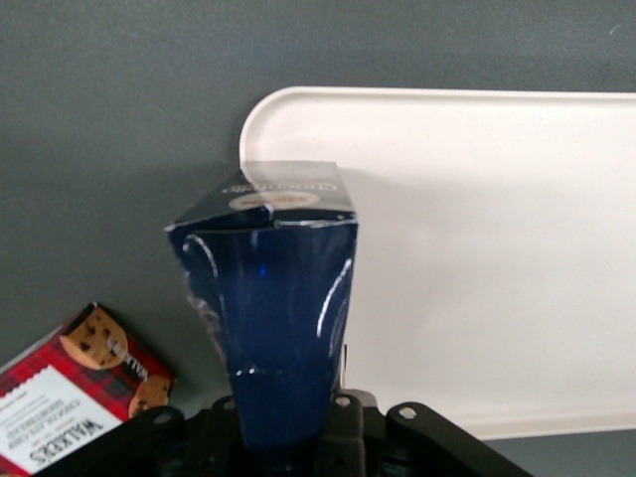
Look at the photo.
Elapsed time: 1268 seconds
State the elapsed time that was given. 1268 seconds
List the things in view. Blue package, red tartan Walkers package, white tray, black gripper
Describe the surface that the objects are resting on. It is a plain, dark grey, flat surface.
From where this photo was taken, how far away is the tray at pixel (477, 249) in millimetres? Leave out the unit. 251
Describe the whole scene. A black gripper holds a shiny dark blue package over the edge of a white tray with rounded corners. To the left, a red tartan Walkers package with pictures of chocolate chip cookies lies on a grey surface.
